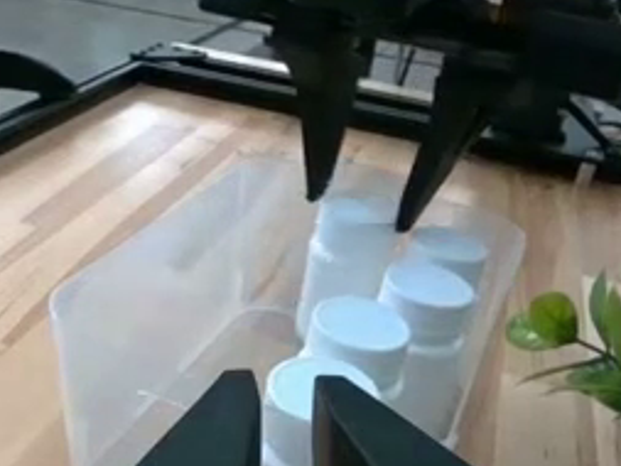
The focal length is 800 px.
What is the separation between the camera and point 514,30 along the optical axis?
1.070ft

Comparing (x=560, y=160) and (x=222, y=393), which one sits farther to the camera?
(x=560, y=160)

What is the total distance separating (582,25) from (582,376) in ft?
0.45

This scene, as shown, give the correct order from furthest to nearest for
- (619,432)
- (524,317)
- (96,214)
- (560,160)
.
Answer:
(560,160) → (96,214) → (619,432) → (524,317)

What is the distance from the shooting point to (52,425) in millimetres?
318

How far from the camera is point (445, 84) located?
0.34m

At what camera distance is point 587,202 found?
2.162 feet

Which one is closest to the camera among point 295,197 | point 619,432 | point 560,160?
point 619,432

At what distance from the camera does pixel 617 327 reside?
242mm

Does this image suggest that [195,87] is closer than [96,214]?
No

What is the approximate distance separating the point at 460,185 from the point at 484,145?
3.16 inches

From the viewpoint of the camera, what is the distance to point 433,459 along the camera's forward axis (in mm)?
79

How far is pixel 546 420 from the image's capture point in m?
0.38

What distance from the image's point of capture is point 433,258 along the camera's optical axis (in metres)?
0.35

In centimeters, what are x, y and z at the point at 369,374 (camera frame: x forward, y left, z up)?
(27.3, -1.9, -4.8)

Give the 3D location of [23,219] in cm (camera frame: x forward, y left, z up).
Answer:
(48.2, 18.0, 0.8)

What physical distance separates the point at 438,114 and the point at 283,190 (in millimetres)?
126

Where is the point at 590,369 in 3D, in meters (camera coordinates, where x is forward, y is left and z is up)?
(0.251, -0.085, -0.042)

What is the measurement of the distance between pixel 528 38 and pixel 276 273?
19.3 centimetres

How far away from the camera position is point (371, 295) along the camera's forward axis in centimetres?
35.2

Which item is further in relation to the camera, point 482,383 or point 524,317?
point 482,383

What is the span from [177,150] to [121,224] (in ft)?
0.49

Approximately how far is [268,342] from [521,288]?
0.598ft
